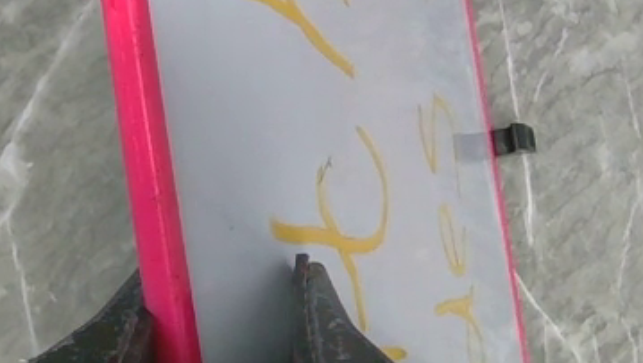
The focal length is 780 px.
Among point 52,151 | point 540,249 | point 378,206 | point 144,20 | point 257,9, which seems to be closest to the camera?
point 144,20

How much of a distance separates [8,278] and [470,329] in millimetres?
191

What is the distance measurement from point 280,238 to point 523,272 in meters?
0.29

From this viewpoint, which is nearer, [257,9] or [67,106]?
[257,9]

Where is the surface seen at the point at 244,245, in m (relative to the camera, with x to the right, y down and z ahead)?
(-0.013, 0.011, 0.128)

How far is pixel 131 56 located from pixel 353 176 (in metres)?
0.09

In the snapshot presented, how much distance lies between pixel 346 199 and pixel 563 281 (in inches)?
10.87

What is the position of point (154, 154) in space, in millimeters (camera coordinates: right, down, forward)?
(-23, -4, 107)

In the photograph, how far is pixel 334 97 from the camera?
181 millimetres

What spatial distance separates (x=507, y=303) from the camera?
0.35 m

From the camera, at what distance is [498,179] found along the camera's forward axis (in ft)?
1.30

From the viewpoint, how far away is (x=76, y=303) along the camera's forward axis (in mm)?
329

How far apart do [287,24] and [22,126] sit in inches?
8.06

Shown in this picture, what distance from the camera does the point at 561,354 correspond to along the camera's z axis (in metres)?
0.42

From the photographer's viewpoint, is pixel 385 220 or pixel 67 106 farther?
pixel 67 106

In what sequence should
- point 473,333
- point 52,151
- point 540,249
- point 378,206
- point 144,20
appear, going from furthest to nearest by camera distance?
1. point 540,249
2. point 52,151
3. point 473,333
4. point 378,206
5. point 144,20

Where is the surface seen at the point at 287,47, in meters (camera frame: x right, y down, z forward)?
(-0.007, -0.028, 0.159)

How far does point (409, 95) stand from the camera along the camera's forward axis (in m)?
0.24

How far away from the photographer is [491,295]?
1.049ft

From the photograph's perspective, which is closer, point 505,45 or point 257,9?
point 257,9

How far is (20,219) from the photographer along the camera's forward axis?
1.060ft

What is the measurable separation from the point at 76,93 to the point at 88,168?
1.32 inches

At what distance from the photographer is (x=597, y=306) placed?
42.7 cm
